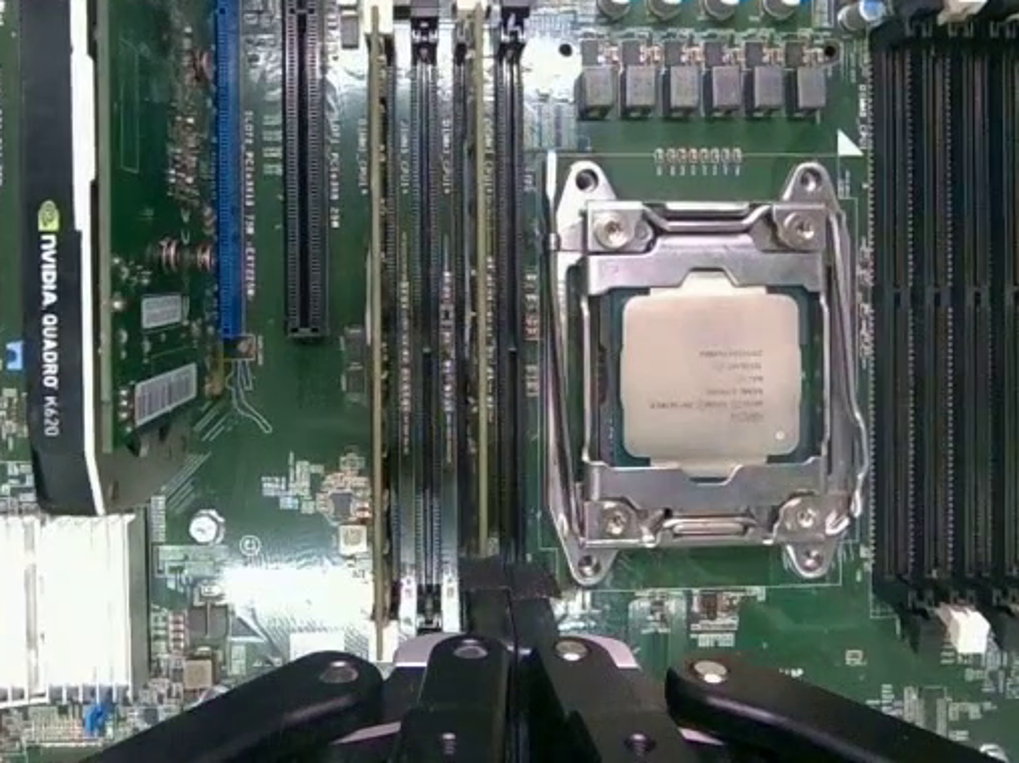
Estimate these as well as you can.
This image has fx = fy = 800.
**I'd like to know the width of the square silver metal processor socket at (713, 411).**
4.3 centimeters

